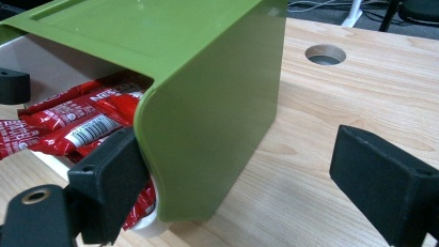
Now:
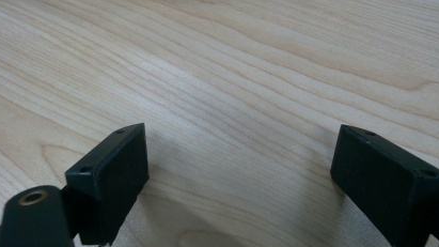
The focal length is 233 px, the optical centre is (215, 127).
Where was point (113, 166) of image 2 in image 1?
on the gripper
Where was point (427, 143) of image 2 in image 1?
out of view
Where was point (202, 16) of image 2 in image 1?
out of view
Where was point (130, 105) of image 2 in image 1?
out of view
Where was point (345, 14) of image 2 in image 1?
out of view
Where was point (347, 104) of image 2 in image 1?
out of view
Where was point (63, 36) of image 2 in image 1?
out of view
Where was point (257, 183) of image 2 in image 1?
out of view
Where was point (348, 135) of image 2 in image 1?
on the gripper
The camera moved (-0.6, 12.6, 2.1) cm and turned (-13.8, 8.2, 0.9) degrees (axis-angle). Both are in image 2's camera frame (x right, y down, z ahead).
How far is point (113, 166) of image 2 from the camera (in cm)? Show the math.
Match in image 1: it moves with the camera, so can't triangulate
Depth: about 6.7 cm
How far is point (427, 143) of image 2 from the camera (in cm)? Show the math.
Match in image 1: out of view, so can't triangulate
Depth: about 10.6 cm
